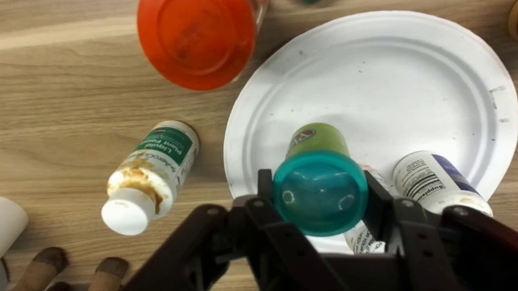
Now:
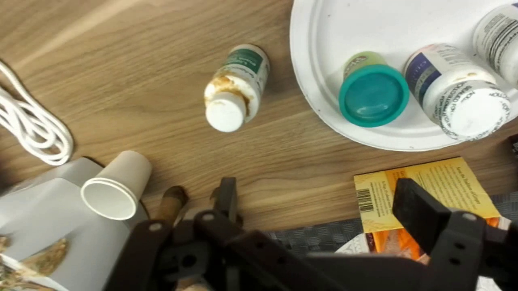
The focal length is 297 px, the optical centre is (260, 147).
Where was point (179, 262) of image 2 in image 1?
on the gripper
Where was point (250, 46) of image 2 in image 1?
[181, 125]
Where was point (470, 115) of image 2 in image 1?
hidden
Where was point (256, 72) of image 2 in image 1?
[180, 163]
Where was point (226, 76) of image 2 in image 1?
[140, 169]
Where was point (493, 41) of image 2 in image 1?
[413, 184]
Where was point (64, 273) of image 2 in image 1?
out of view
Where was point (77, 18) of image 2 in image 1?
out of view
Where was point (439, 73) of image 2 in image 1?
hidden
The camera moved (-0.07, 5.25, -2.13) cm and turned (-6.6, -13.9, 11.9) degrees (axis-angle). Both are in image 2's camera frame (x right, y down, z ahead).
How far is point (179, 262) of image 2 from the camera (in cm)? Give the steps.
Same point in image 1: it moves with the camera, so can't triangulate
Estimated depth: about 11.1 cm
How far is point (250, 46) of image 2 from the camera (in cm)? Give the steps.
Same point in image 1: (181, 125)
Lens distortion: small
Corrected for the turn = (181, 125) rotated by (6.6, 13.9, -11.9) degrees = (248, 101)
Shift in y = 101 - 46 = 55 px
Pixels from centre = 101 - 147 = -46 px
Depth = (focal length * move down - pixels from centre * move ahead) / shift = (297 * 5.25 - (-46) * (-2.13)) / 55 = (1559.25 - 97.98) / 55 = 1461.27 / 55 = 26.6 cm
